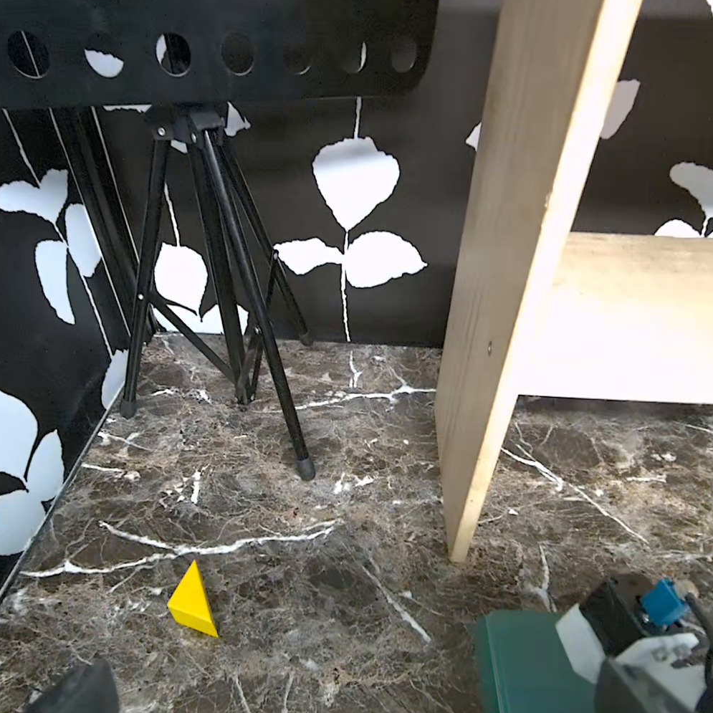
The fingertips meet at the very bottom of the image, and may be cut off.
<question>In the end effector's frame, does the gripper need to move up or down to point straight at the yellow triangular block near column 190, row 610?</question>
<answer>Down</answer>
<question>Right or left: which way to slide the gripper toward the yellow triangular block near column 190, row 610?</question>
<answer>Left</answer>
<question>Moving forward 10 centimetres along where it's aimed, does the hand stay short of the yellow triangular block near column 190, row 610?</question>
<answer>Yep</answer>
